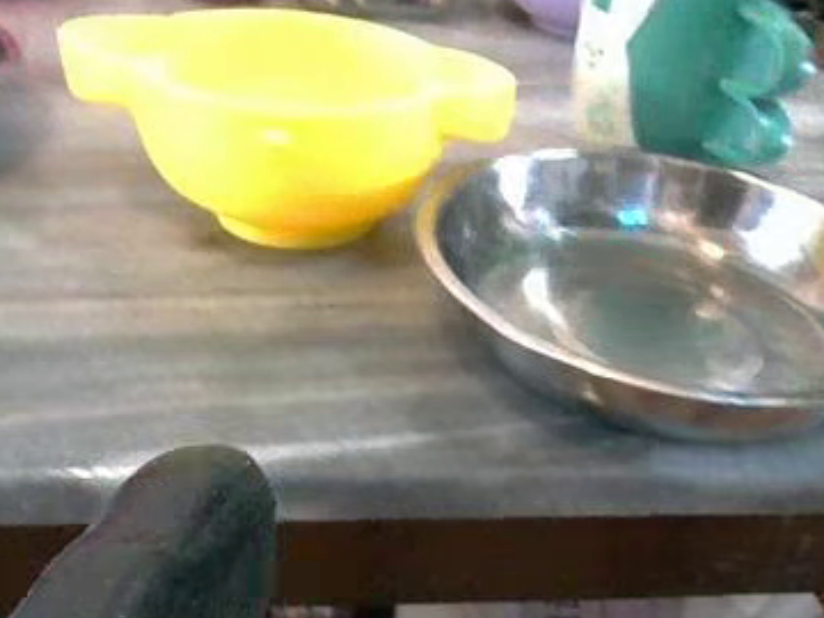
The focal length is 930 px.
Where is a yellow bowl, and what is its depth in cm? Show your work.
Location: (298, 124)
Opposite edges: (138, 128), (506, 128)
Apparent size = 506 - 138 = 368 px
Actual size ≈ 12.0 cm
Depth = focal length × actual size / apparent size = 930 × 12.0 / 368 = 30.3 cm
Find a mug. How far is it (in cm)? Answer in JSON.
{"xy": [690, 56], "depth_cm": 33.9}
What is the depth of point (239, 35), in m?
0.34
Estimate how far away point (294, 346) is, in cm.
28.1
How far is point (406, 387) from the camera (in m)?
0.27
